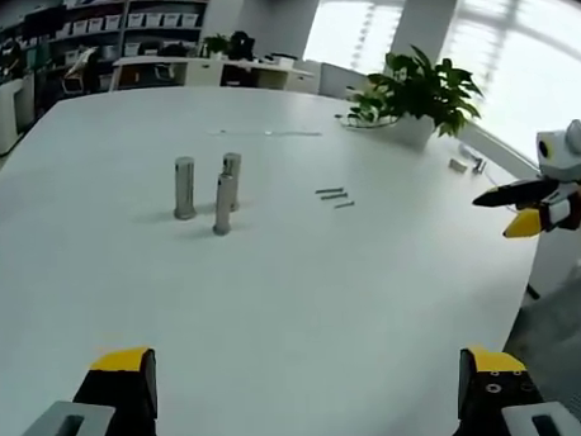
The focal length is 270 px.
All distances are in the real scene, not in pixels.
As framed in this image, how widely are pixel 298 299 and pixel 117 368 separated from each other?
0.170 metres

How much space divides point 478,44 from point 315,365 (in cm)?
289.7

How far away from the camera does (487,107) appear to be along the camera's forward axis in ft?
5.858

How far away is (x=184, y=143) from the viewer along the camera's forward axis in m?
0.443

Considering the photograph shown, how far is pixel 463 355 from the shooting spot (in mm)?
95

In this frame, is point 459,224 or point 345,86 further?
point 345,86

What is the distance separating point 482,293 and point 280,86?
333.1 centimetres

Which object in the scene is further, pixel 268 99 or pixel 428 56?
pixel 428 56

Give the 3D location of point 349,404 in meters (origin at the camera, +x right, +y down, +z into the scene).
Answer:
(0.040, 0.131, 0.152)

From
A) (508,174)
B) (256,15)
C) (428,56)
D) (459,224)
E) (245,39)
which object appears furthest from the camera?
(256,15)

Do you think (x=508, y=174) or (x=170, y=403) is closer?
(x=170, y=403)

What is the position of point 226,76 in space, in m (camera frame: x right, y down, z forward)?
(-1.002, -2.196, 3.665)

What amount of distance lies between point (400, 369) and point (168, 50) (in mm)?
3906

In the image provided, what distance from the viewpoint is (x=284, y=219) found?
319 millimetres

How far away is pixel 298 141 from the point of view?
573 millimetres

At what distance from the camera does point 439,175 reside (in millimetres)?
667

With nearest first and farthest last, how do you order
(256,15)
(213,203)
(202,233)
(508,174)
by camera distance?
(202,233), (213,203), (508,174), (256,15)

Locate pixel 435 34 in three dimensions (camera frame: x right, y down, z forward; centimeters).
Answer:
(145.5, -193.7, 199.1)

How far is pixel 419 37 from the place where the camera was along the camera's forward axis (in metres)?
2.151

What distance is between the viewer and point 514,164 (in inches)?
65.69

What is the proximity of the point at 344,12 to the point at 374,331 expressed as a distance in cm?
425.2

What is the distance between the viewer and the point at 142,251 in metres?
0.227

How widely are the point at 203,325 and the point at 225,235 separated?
0.109 m
